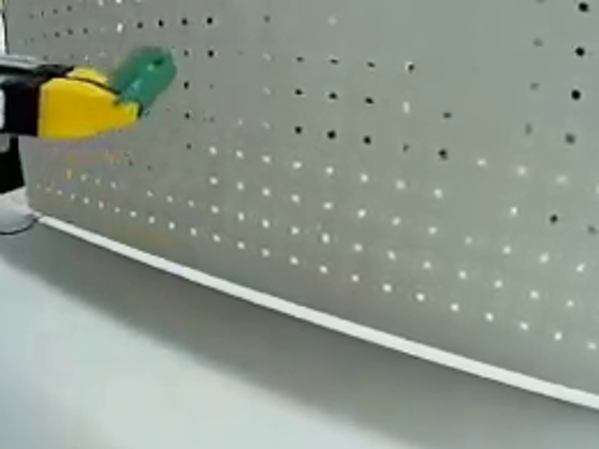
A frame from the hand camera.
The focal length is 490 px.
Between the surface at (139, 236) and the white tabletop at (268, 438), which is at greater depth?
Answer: the surface at (139, 236)
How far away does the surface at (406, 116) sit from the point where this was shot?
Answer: 30 centimeters
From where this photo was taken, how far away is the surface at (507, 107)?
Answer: 27 centimeters
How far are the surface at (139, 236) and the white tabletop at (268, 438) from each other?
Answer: 27 centimeters
